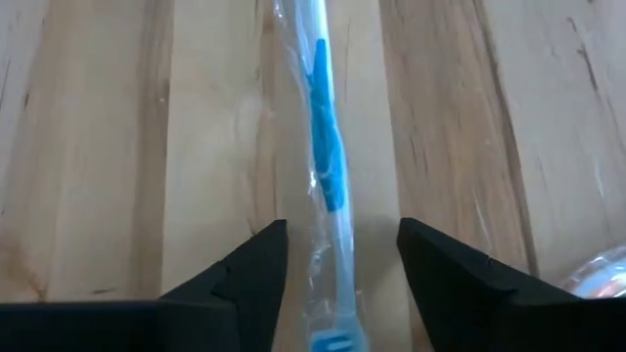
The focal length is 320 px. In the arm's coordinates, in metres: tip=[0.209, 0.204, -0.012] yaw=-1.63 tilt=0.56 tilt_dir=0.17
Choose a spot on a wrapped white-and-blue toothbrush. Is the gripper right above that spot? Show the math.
Wrapped white-and-blue toothbrush: pixel (323, 147)
Going straight down, the gripper lands at: (349, 228)
Gap right in the image ~ -0.009 m
Gap up in the image ~ 0.029 m
Image right, in the arm's axes = (cos(yaw), sin(yaw)) = (cos(-1.63), sin(-1.63)) = (-0.059, -0.998)
Image up, in the arm's axes = (-sin(yaw), cos(yaw)) = (0.998, -0.059)
Move = gap right * image right + gap up * image up = -0.009 * (-0.059, -0.998) + 0.029 * (0.998, -0.059) = (0.029, 0.007) m
Target = tip + move = (0.209, 0.204) + (0.029, 0.007) = (0.238, 0.211) m
Distance to move = sqrt(0.029**2 + 0.007**2) = 0.030 m
Lined up (within 0.02 m)? 0.030 >= 0.02, so no
